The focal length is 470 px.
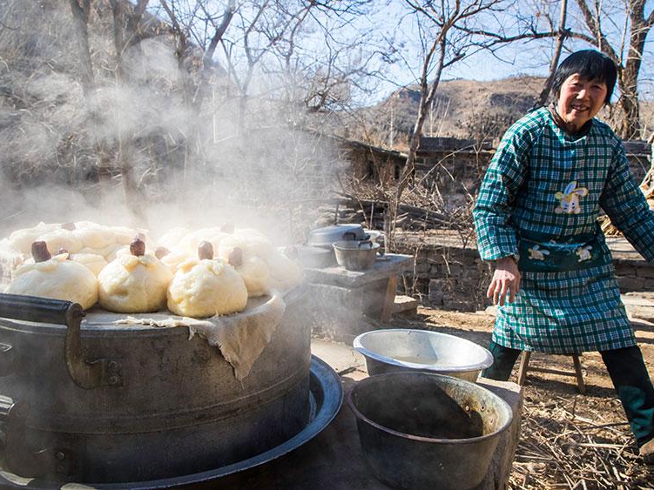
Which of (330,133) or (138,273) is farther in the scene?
(330,133)

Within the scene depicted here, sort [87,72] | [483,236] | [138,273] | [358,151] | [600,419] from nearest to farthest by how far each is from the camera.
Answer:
[138,273], [483,236], [600,419], [87,72], [358,151]

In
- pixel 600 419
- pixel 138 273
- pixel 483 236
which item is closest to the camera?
pixel 138 273

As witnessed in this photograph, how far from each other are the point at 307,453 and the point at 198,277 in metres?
0.89

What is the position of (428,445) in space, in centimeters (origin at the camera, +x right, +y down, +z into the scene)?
(32, 64, 151)

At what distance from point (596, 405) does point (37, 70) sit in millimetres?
10834

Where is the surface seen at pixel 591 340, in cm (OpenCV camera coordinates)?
(154, 56, 278)

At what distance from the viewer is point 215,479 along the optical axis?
1.46 metres

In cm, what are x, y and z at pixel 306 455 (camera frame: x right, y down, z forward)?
(-9, 86, 195)

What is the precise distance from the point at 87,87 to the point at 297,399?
6.32 m

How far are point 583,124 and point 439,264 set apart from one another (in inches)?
264

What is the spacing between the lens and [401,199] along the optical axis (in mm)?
12157

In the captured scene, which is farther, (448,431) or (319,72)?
(319,72)

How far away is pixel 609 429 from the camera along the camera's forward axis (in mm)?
3612

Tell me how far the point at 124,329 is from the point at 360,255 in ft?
13.2

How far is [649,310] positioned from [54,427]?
741 cm

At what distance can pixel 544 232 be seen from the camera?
2.84 meters

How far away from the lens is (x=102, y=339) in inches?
56.3

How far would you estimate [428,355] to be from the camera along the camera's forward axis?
8.95 ft

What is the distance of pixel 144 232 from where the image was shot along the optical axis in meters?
2.39

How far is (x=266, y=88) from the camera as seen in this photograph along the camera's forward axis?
1058 centimetres

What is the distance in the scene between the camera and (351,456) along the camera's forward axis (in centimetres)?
193

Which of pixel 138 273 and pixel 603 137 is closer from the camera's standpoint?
pixel 138 273
